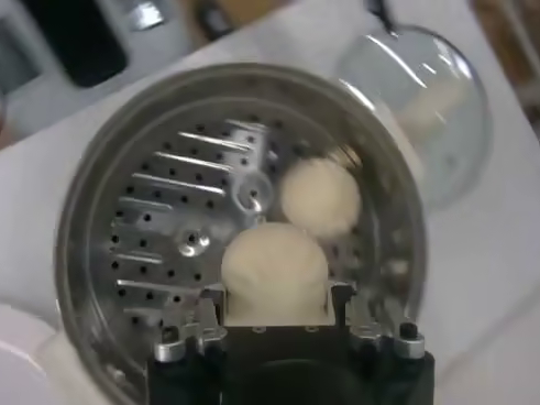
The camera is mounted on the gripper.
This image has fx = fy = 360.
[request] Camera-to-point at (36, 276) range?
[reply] About 0.426 meters.
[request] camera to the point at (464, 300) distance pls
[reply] About 0.579 meters.
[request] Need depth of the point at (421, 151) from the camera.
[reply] About 0.563 meters.
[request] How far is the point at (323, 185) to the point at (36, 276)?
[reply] About 0.361 meters.
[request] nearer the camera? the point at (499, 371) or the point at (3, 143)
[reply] The point at (499, 371).
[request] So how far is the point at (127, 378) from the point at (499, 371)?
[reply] About 0.511 meters.
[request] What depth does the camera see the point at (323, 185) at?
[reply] About 0.321 meters.
